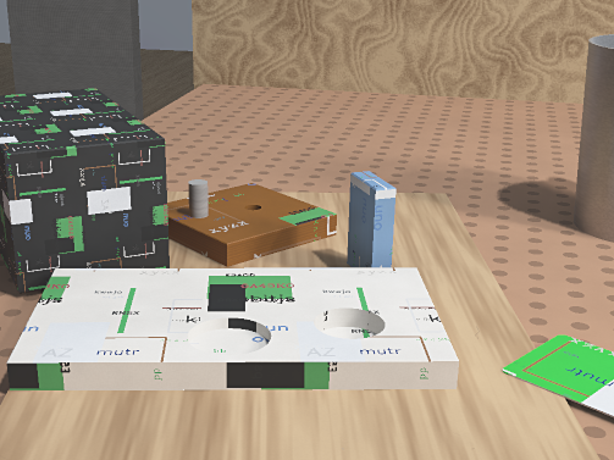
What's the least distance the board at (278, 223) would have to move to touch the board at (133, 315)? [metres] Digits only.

0.04

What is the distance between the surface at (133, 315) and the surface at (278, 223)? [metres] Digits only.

0.15

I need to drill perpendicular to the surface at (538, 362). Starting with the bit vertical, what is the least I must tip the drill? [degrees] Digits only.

0

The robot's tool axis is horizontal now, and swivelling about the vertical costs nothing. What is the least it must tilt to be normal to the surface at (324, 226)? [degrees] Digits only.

0

